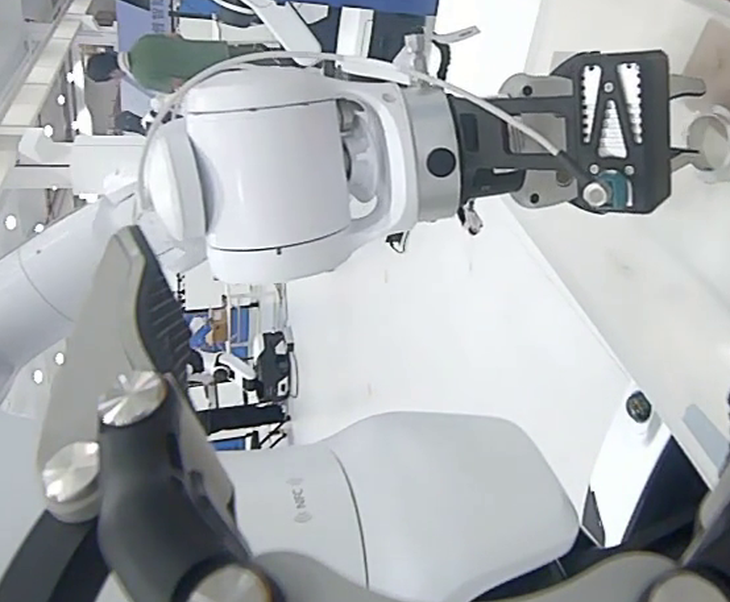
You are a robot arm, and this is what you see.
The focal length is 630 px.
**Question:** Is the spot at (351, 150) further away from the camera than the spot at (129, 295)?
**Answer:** Yes.

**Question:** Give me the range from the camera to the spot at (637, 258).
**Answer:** 17.3 inches.

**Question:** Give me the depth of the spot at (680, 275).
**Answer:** 16.4 inches.

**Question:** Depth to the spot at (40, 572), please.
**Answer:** 3.2 inches.

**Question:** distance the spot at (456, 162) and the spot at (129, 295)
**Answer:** 8.9 inches.

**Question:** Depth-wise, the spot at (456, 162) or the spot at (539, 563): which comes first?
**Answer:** The spot at (456, 162).

